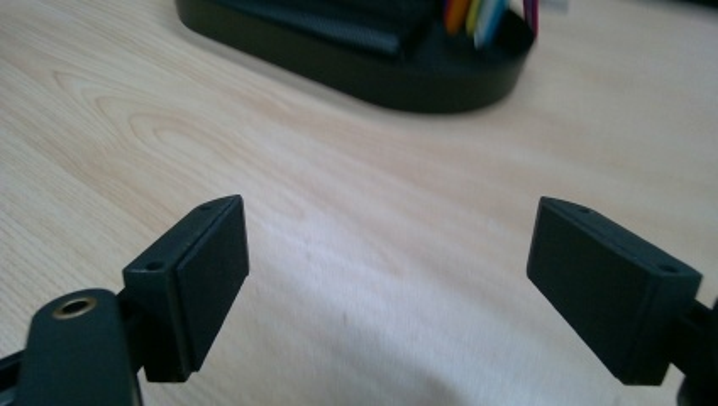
[request] How far does the spot at pixel (347, 285) lie from the point of view of this shot? Answer in cm. Digits only.
[reply] 14.6
[request] Distance of the spot at pixel (706, 141) from the lens? Answer in cm. Digits only.
[reply] 23.5
[request] How distant is the spot at pixel (237, 268) from the tray at pixel (364, 71)? Answer in cm. Digits only. Not visible? Then just say skip.
[reply] 15.8
